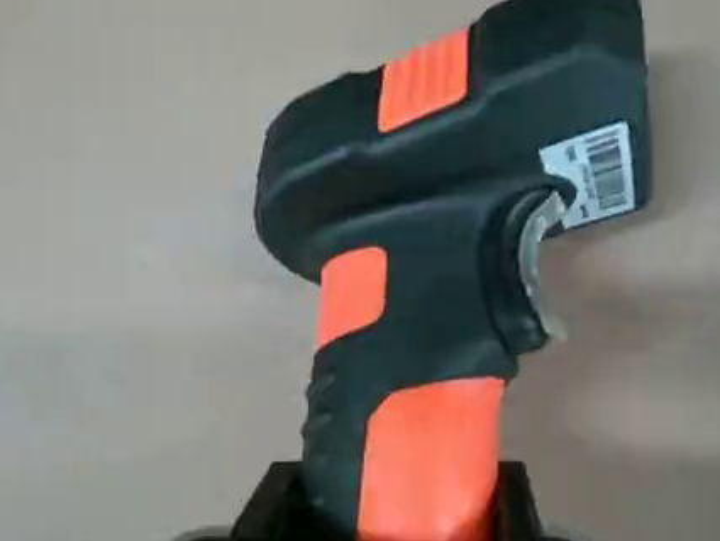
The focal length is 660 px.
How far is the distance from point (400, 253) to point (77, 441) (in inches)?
6.08

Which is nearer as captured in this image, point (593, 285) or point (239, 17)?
point (593, 285)

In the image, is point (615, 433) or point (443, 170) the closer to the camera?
point (443, 170)

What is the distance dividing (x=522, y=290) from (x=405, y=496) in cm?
4.6

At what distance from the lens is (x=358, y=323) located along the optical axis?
0.137 metres

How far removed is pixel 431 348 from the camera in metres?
0.129

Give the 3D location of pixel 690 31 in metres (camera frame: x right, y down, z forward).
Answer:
(0.092, -0.067, 0.174)

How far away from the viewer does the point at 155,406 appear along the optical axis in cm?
22.4

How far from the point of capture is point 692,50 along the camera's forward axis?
17.3 centimetres

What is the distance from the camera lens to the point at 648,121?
123mm

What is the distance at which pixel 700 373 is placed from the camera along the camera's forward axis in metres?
0.173

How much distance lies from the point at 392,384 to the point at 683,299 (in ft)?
0.314

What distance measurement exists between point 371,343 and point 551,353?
7.4 cm

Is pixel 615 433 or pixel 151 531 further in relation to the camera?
pixel 151 531

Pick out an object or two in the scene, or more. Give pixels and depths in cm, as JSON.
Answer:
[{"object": "scanner", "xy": [466, 204], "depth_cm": 13.3}, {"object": "small white barcode sticker", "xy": [598, 177], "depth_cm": 13.5}]

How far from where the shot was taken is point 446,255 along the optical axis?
0.435 feet

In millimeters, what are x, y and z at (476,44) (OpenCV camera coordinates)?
(24, -45, 131)

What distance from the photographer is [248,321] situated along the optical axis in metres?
0.214
